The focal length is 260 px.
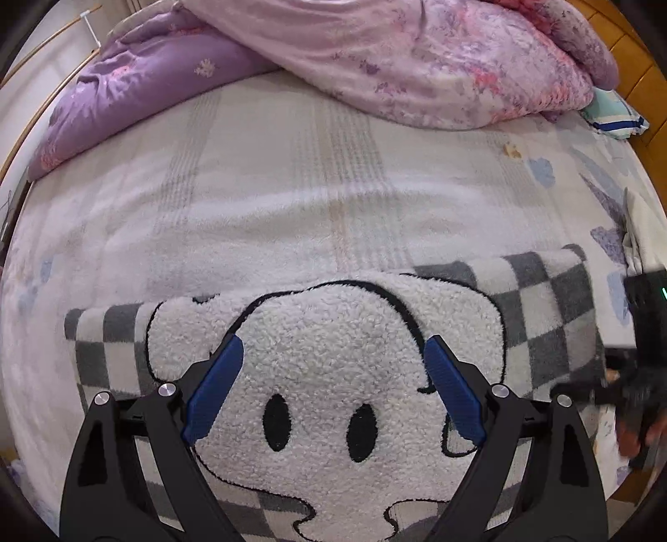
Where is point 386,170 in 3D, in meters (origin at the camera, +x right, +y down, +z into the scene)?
(0.057, -0.106, 0.261)

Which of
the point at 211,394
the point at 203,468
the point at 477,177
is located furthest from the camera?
the point at 477,177

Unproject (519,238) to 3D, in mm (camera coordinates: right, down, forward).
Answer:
(211, -33, 234)

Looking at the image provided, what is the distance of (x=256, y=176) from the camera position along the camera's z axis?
0.848ft

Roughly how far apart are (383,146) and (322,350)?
0.240 metres

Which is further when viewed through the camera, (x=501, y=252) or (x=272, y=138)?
(x=272, y=138)

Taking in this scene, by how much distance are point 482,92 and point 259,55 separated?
0.345 metres

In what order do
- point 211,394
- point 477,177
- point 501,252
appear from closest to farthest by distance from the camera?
point 211,394
point 501,252
point 477,177

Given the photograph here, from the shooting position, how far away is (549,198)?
25.4 centimetres

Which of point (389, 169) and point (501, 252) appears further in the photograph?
point (389, 169)

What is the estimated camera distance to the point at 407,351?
14.8cm

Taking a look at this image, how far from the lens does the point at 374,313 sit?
15.4cm

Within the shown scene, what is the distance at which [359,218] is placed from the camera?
0.240 meters

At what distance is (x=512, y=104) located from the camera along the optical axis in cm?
25.0

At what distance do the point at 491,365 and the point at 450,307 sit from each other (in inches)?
2.28

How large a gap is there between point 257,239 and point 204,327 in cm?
10.3

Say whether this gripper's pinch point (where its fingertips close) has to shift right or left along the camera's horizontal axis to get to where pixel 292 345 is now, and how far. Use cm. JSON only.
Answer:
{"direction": "left", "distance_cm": 2.5}

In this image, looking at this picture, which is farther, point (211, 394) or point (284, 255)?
point (284, 255)

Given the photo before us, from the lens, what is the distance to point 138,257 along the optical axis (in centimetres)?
22.6

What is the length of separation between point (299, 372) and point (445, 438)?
0.370ft

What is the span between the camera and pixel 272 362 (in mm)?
146

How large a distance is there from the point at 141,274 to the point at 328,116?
0.296 meters

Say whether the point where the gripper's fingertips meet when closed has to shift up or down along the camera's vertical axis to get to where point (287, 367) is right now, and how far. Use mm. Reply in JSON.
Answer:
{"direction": "down", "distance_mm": 26}

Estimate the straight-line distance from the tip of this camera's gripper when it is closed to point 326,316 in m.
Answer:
0.023

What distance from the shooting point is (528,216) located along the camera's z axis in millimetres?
244

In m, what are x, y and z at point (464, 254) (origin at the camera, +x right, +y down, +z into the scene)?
(0.128, -0.013, 0.228)

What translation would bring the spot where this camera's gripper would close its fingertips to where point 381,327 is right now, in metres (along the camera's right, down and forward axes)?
(0.029, 0.002, 0.021)
